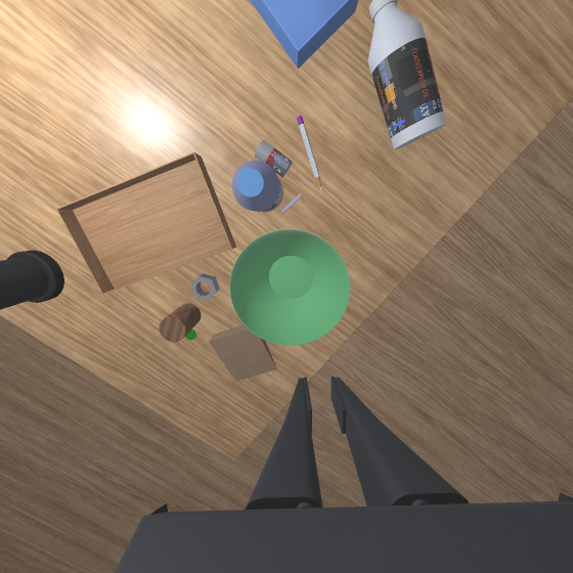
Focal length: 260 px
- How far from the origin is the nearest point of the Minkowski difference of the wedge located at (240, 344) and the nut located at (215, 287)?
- 7 cm.
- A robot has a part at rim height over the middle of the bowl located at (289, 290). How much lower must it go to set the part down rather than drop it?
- 8 cm.
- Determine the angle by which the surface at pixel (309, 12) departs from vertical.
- 90 degrees.
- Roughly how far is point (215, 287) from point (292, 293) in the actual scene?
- 13 cm.
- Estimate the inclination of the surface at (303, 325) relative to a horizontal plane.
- 62 degrees.
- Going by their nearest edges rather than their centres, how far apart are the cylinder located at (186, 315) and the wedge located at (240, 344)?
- 4 cm.
